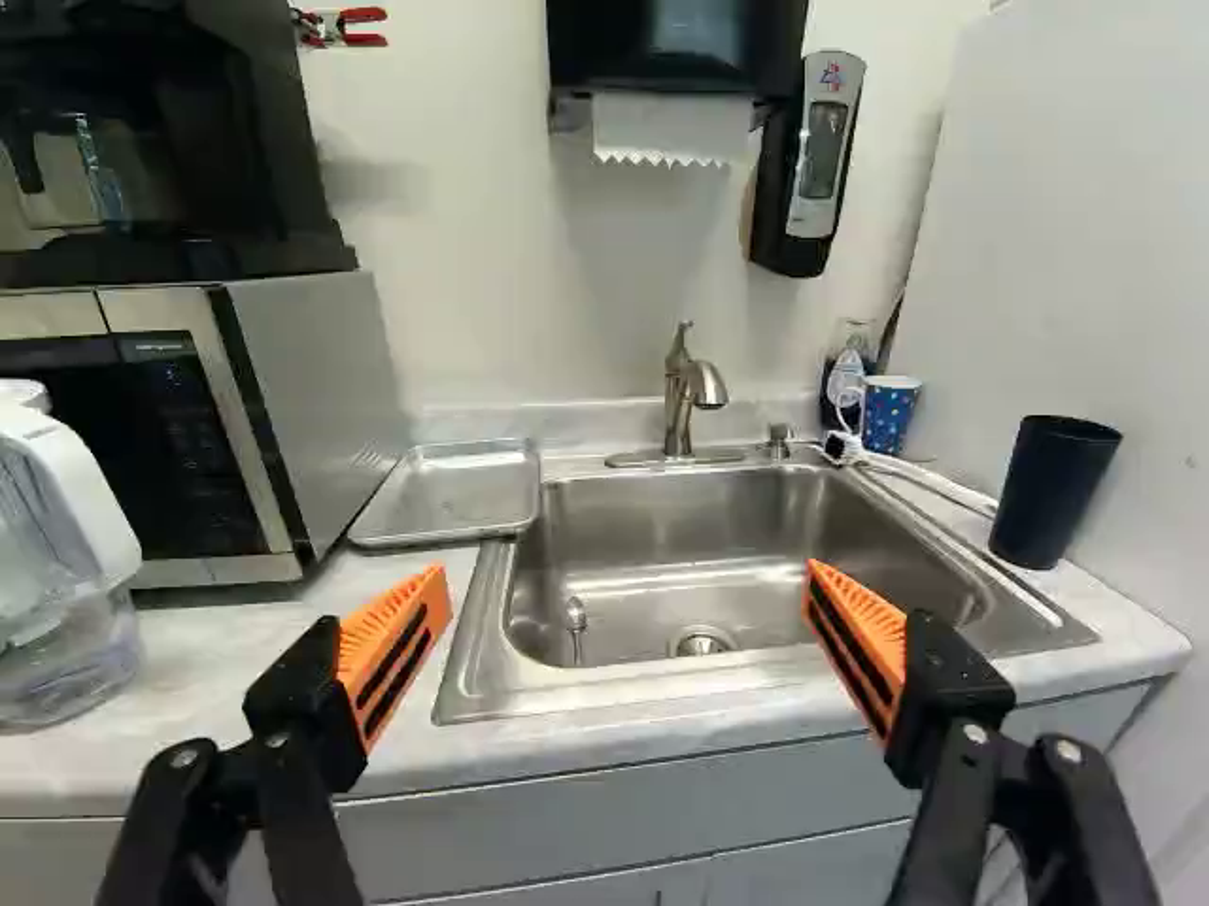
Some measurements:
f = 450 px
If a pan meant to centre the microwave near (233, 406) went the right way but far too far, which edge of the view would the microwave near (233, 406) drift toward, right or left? right
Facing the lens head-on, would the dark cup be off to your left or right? left
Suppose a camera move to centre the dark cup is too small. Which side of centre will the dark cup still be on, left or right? right
